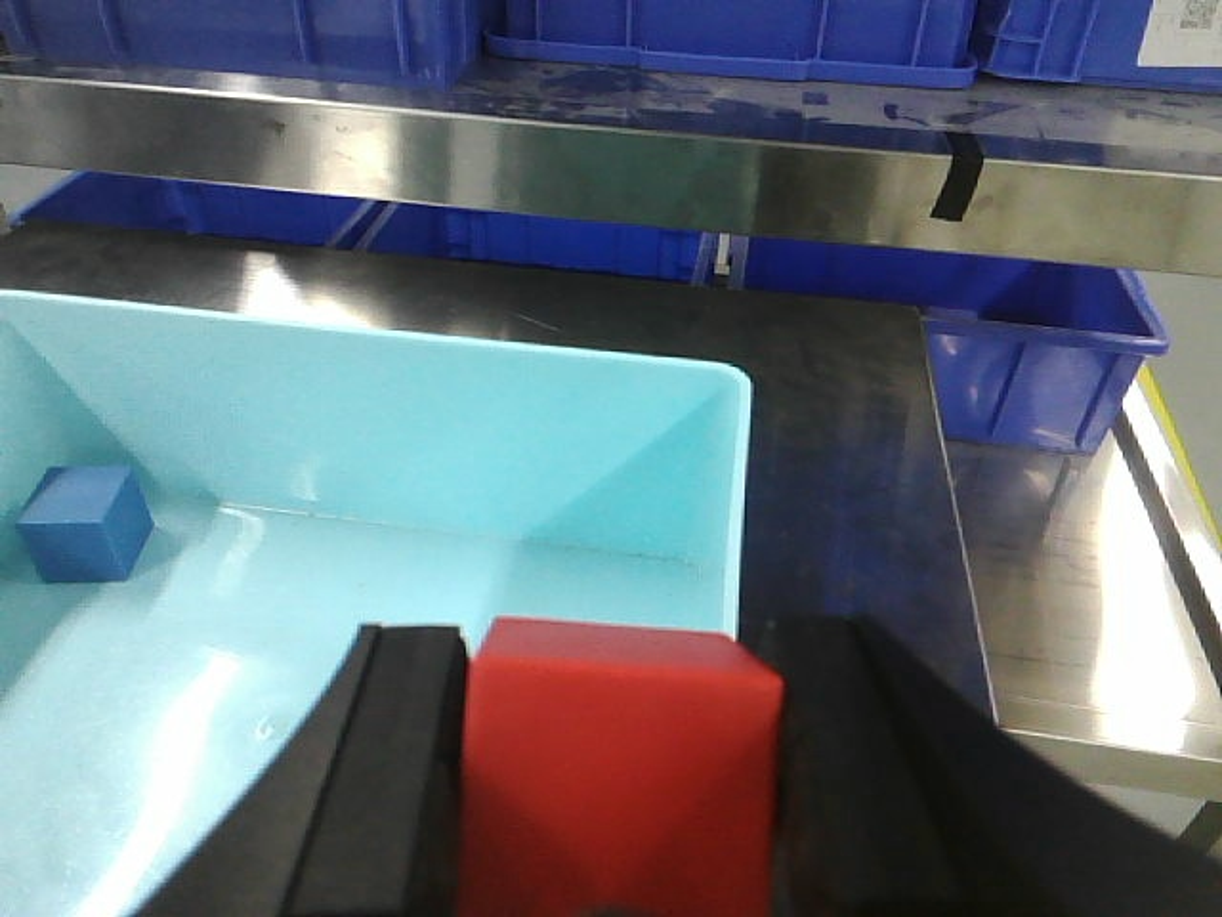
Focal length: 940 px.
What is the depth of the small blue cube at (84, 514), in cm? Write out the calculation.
Actual span ≈ 4.8 cm
Endpoints: (84, 467), (84, 581)
Span in the image = 581 − 467 = 114 px
Depth = focal length × actual span ÷ span in the image = 940 × 4.8 ÷ 114 = 39.6 cm
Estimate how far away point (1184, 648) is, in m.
0.92
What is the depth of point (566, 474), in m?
0.40
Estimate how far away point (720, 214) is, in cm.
57.0
